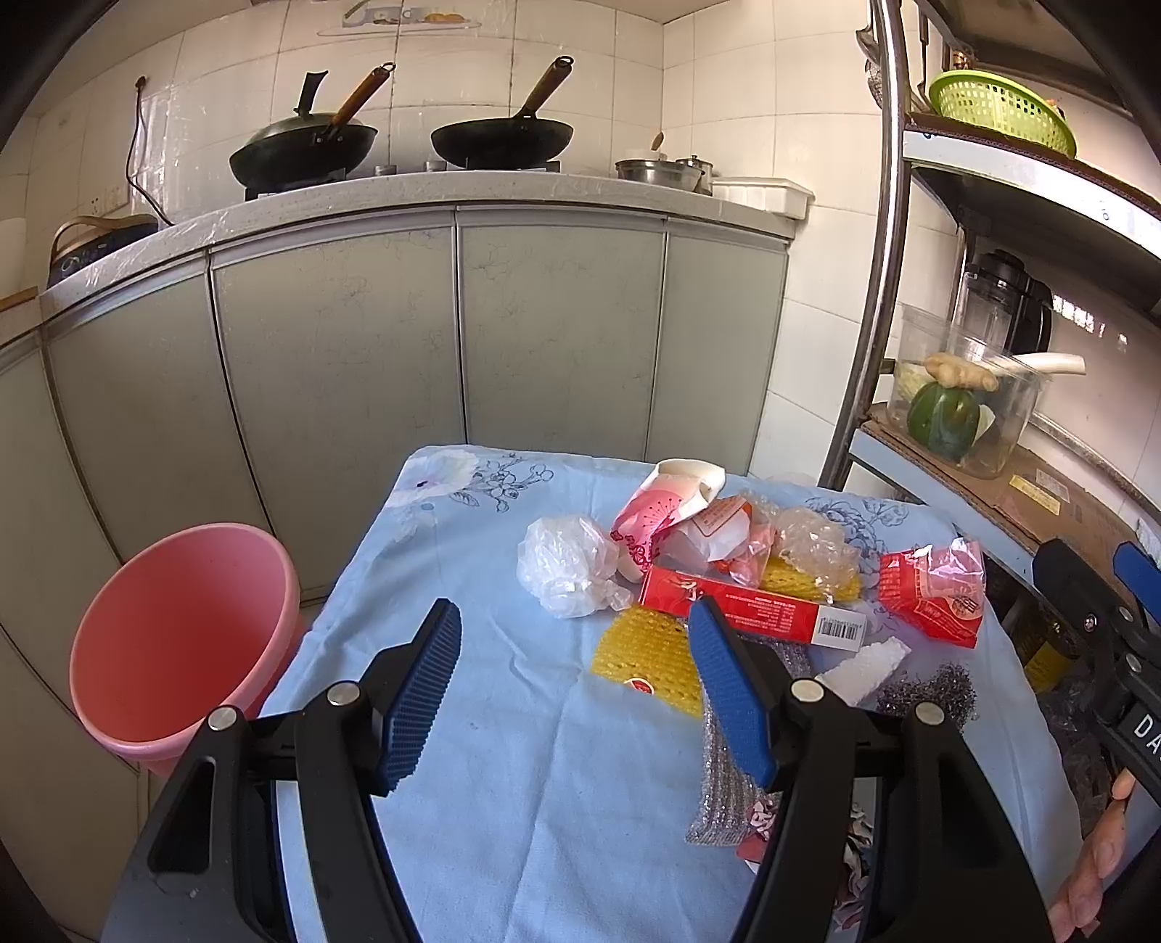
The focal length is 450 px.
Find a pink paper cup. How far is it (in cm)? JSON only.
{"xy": [653, 508], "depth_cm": 27.1}
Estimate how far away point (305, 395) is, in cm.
61.0
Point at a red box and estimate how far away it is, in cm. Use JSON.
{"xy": [747, 606], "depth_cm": 23.4}
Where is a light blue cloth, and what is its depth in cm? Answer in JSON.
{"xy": [507, 761], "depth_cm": 18.7}
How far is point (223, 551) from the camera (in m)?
0.296
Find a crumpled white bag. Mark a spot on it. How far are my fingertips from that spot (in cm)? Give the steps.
Where the fingertips would meet: at (576, 609), depth: about 13.1 cm
Crumpled white bag: at (567, 566), depth: about 24.6 cm
Ahead = object depth - fingertip depth = 24.6 - 13.1 = 11.5 cm
Right of the fingertips: about -0.5 cm
Down from the fingertips: about 0.7 cm
Straight-line distance = sqrt(ahead^2 + right^2 + down^2) = sqrt(11.5^2 + (-0.5)^2 + 0.7^2) = 11.5 cm
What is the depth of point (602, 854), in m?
0.148
